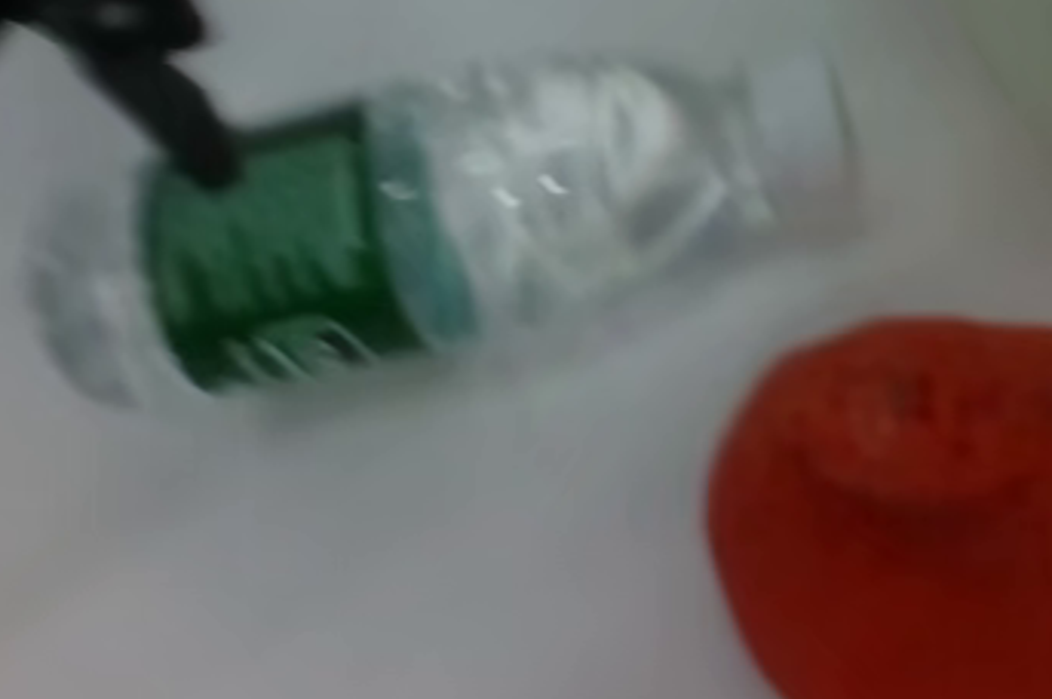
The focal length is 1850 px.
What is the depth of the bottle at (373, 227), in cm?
40.5
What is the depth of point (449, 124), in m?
0.40
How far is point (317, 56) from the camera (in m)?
0.50
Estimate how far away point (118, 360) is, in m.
0.40
